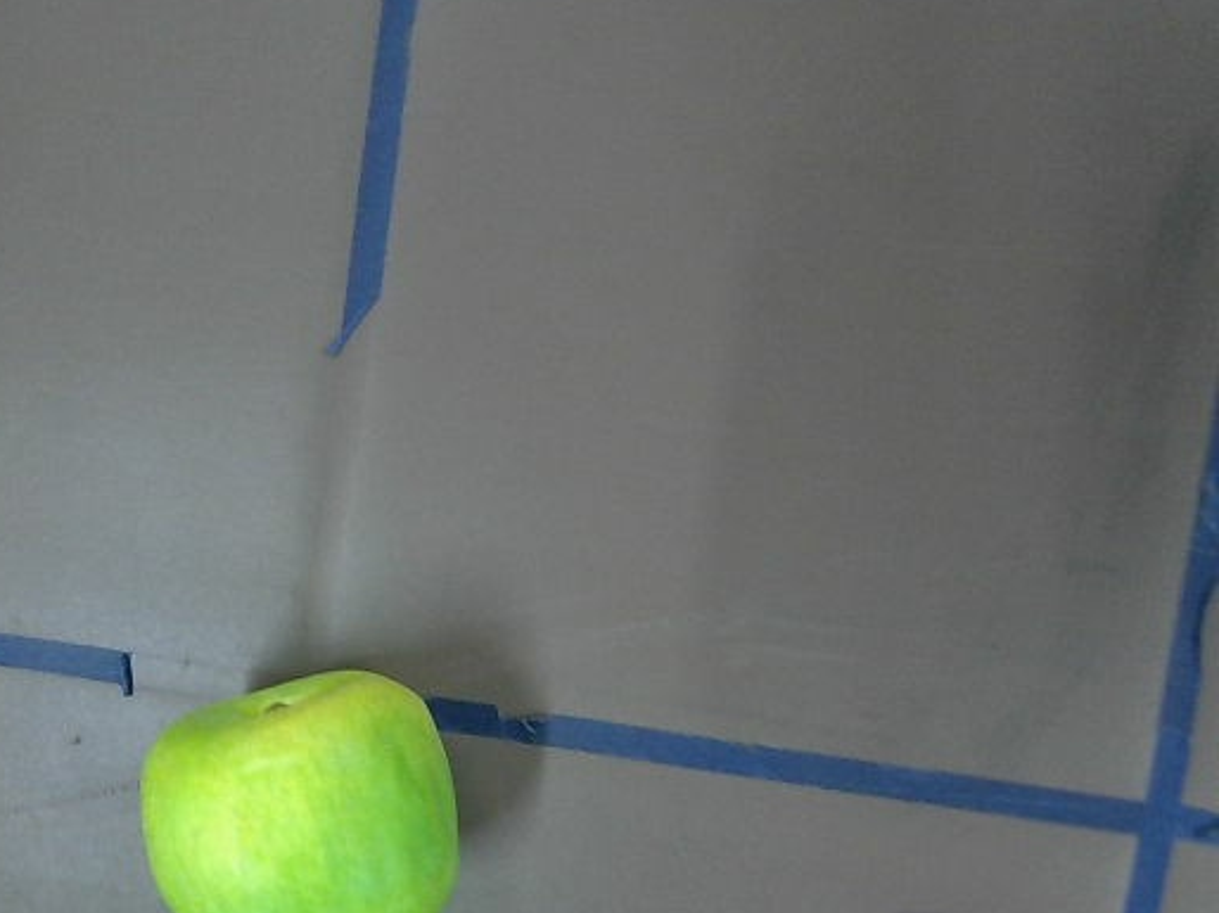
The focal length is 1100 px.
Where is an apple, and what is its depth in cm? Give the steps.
Pixel: (300, 800)
Opposite edges: (156, 877), (451, 789)
Span in the image = √((451 − 156)² + (877 − 789)²) = 308 px
Actual span ≈ 7.5 cm
Depth = focal length × actual span ÷ span in the image = 1100 × 7.5 ÷ 308 = 26.8 cm
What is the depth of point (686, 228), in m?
0.304
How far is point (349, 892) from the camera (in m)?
0.260
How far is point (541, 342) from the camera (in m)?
0.310
